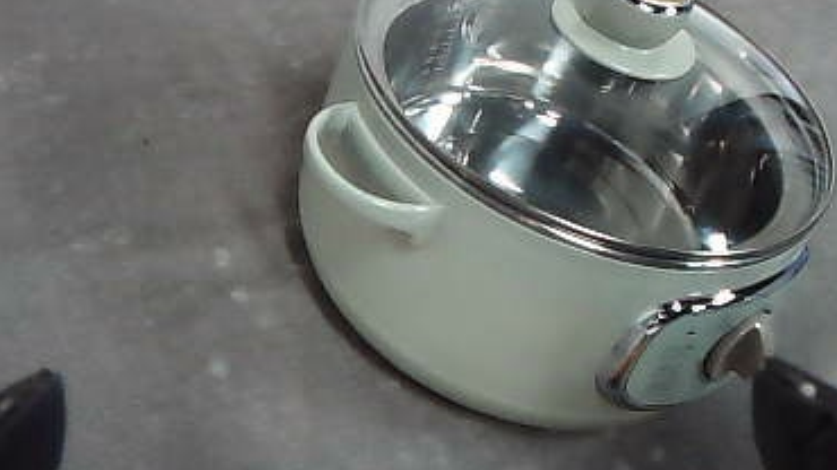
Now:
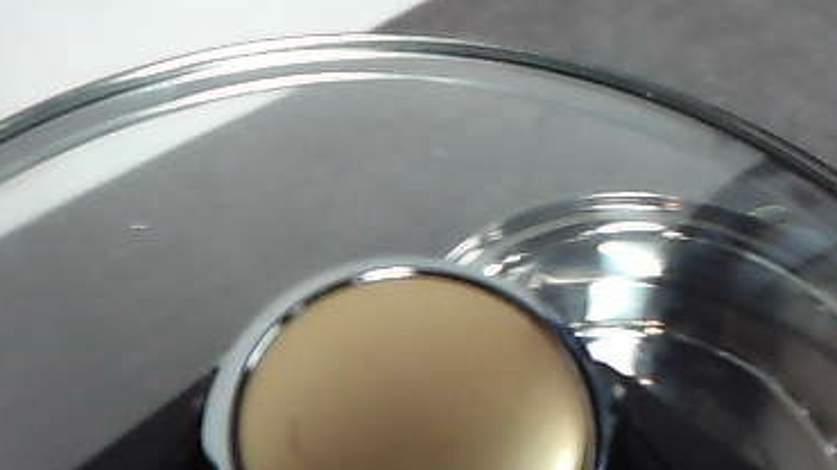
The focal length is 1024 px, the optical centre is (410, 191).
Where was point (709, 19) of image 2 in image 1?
out of view
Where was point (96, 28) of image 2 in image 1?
out of view
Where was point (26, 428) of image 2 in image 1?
out of view
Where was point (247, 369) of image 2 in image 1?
moved
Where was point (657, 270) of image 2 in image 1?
out of view
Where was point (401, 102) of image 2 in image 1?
out of view
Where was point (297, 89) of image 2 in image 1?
out of view
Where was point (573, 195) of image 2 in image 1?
out of view
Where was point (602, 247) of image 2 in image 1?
out of view
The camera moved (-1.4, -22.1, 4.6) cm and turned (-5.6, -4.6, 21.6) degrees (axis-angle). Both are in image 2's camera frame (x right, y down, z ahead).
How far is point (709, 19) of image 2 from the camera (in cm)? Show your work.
Match in image 1: out of view, so can't triangulate
Depth by eye: about 81.9 cm
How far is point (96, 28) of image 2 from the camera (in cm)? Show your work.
Match in image 1: out of view, so can't triangulate
Depth by eye: about 67.0 cm
